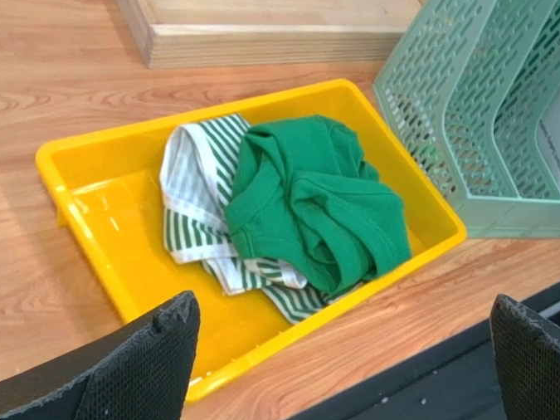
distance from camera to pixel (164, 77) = 64.9 cm.
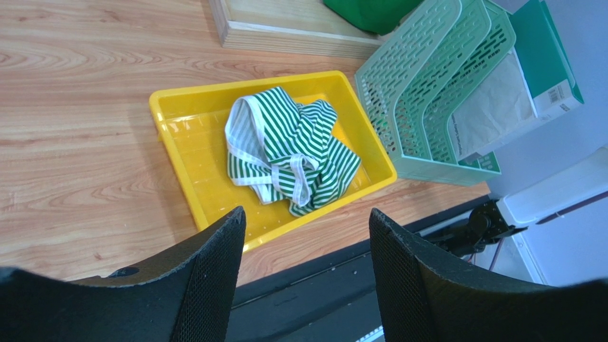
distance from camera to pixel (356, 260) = 54.6 cm.
